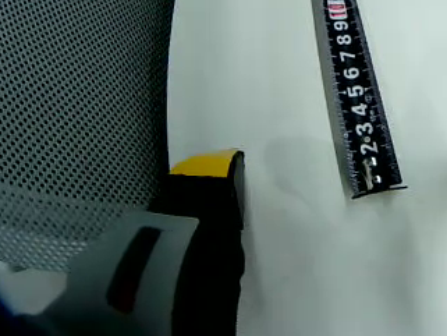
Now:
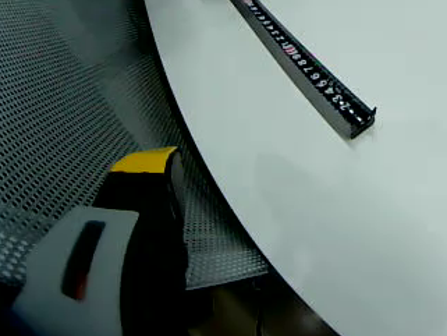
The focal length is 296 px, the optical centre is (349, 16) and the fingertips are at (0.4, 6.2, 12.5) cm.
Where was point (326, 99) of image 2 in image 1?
[346, 122]
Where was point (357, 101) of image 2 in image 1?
[389, 149]
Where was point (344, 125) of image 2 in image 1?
[351, 174]
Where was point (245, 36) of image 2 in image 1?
out of view
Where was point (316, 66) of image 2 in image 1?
[361, 56]
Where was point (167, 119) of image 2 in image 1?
[160, 34]
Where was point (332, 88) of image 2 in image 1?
[365, 107]
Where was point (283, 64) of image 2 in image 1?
[318, 27]
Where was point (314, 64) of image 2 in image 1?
[359, 52]
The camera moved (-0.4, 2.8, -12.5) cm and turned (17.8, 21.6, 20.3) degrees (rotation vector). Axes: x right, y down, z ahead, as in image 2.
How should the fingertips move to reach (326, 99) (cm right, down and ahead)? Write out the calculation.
In image 1: (346, 122)
Lens distortion: small
Without the rotation = (346, 122) rotated by (-17.8, -21.6, -20.3) degrees = (286, 268)
Disparity in y = 268 - 99 = 169 px
Pixels from centre = 268 - 16 = 252 px
Depth = (focal length × move down - pixels from centre × move ahead) / disparity = (296 × 2.8 - 252 × (-12.5)) / 169 = (828.8 - (-3150)) / 169 = 3978.8 / 169 = 23.5 cm
Right of the camera ≈ -1.9 cm
Down from the camera ≈ 6.8 cm
Offset = (right, down, depth) - fingertips = (-1.9, 6.8, 23.5) - (0.4, 6.2, 12.5) = (-2.3, 0.6, 11.0) cm
Would the fingertips close on that exact spot? no
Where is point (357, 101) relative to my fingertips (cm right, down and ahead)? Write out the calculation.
In image 1: (389, 149)
Lens distortion: significant, but it mostly cancels in the depth
Without the rotation = (389, 149) rotated by (-17.8, -21.6, -20.3) degrees = (346, 271)
Disparity in y = 271 - 101 = 170 px
Pixels from centre = 271 - 16 = 255 px
Depth = (focal length × move down - pixels from centre × move ahead) / disparity = (296 × 2.8 - 255 × (-12.5)) / 170 = (828.8 - (-3187.5)) / 170 = 4016.3 / 170 = 23.6 cm
Right of the camera = (x - centre x) × depth / focal length = (357 - 349) × 23.6 / 296 = 0.6 cm
Down from the camera = (y - centre y) × depth / focal length = (101 - 16) × 23.6 / 296 = 6.8 cm
Offset = (right, down, depth) - fingertips = (0.6, 6.8, 23.6) - (0.4, 6.2, 12.5) = (0.2, 0.6, 11.1) cm
Would the fingertips close on that exact spot? no
